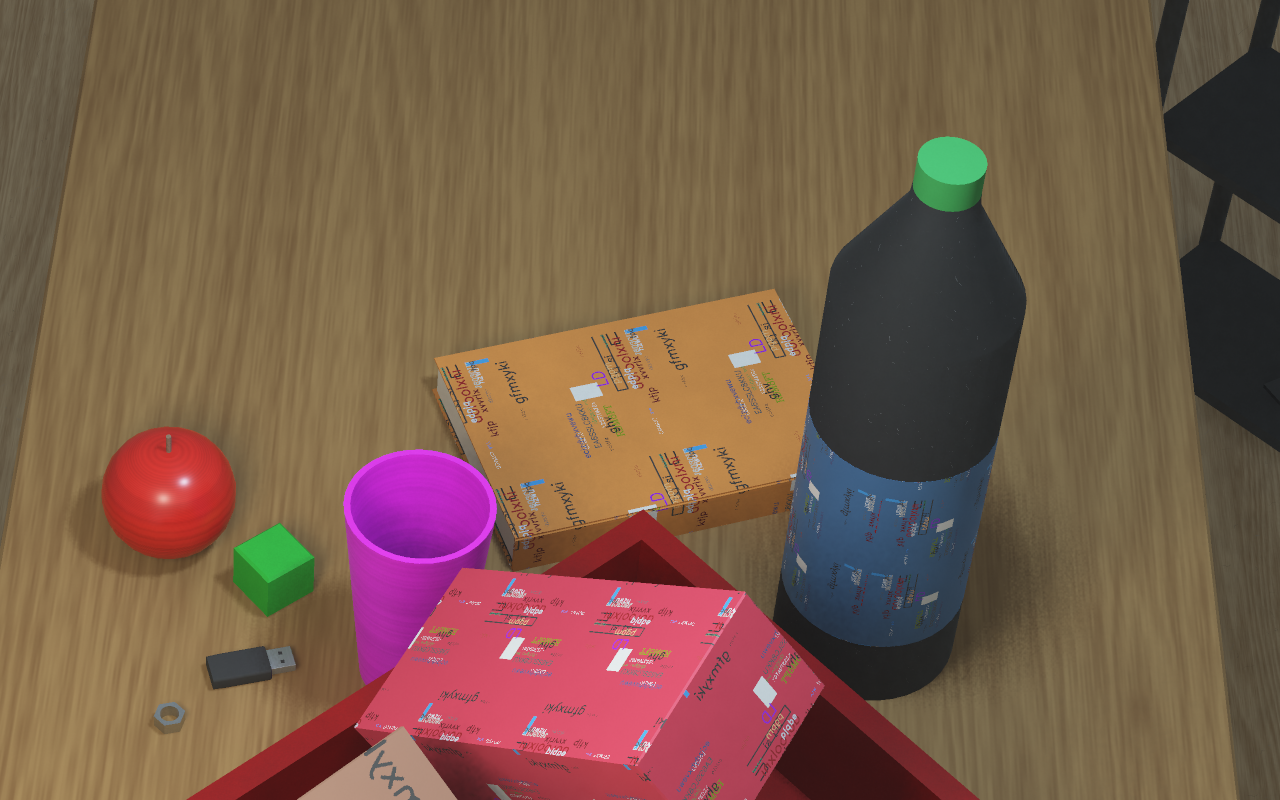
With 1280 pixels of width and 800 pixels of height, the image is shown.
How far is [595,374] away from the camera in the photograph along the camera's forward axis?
197.1 cm

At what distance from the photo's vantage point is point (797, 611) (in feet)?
6.085

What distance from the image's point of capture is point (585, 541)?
1.911m

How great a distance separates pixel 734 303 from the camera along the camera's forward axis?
2014mm

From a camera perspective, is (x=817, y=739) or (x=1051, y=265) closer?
(x=817, y=739)

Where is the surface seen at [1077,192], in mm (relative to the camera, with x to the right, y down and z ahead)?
(237, -112, 2128)

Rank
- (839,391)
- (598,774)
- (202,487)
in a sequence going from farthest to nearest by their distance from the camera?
(202,487)
(839,391)
(598,774)

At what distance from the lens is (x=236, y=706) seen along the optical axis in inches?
72.33

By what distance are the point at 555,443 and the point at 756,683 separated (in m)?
0.346

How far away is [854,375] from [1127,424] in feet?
1.064

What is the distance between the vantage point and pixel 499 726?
5.402 feet

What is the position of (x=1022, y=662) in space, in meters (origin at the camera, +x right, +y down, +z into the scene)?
(0.185, 0.127, 1.895)

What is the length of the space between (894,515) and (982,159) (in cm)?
18.5

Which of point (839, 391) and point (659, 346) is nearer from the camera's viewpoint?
point (839, 391)

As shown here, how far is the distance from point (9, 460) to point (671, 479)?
1327mm

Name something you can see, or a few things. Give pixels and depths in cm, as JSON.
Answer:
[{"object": "block", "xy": [273, 569], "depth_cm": 186.1}, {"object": "USB stick", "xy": [248, 666], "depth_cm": 184.5}]

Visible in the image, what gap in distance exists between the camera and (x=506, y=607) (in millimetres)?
1705

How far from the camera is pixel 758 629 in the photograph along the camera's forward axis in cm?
161.6
